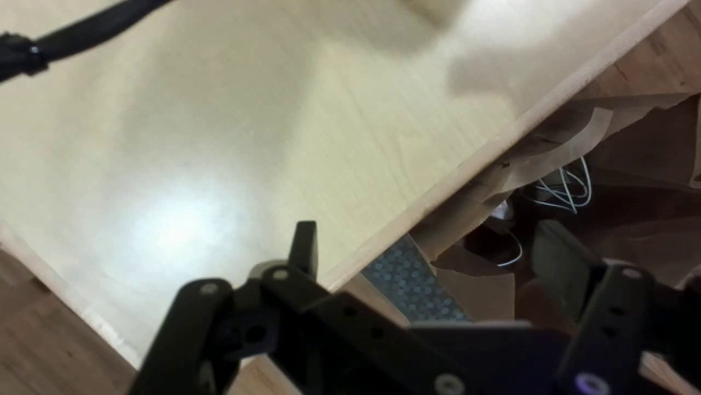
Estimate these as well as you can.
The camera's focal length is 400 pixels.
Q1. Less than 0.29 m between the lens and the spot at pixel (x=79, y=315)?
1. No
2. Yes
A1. 1. No

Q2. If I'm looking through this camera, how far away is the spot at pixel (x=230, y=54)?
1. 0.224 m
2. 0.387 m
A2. 2. 0.387 m

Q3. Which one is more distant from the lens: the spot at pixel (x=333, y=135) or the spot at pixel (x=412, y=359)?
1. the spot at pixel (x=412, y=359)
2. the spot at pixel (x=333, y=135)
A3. 2. the spot at pixel (x=333, y=135)

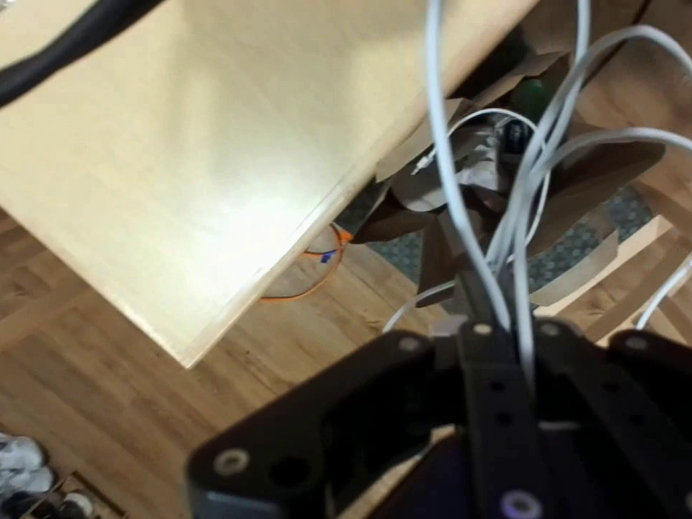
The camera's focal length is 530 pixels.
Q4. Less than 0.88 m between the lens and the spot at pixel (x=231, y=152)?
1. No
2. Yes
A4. 2. Yes

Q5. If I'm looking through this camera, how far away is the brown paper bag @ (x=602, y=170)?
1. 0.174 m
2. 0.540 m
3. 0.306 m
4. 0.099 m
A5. 2. 0.540 m

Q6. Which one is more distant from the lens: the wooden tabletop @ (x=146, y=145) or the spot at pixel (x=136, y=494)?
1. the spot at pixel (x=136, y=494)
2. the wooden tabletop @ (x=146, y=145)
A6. 1. the spot at pixel (x=136, y=494)

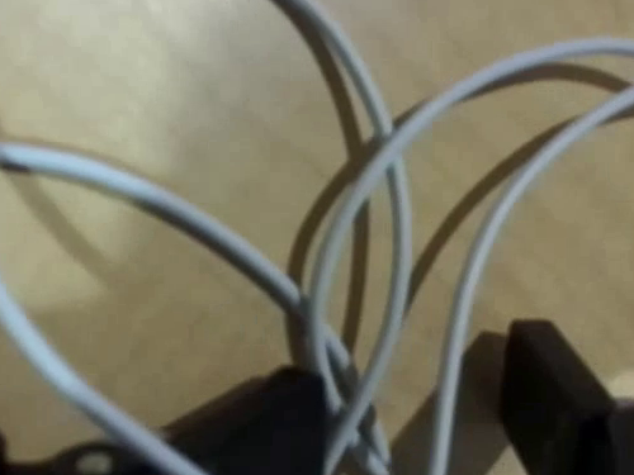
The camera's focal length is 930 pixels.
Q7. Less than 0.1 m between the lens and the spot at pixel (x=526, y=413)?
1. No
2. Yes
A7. 1. No

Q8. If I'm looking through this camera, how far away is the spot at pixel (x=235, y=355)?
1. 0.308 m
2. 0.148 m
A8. 2. 0.148 m

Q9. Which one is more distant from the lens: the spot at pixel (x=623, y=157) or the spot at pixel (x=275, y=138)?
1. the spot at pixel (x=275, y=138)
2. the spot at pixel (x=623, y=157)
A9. 2. the spot at pixel (x=623, y=157)

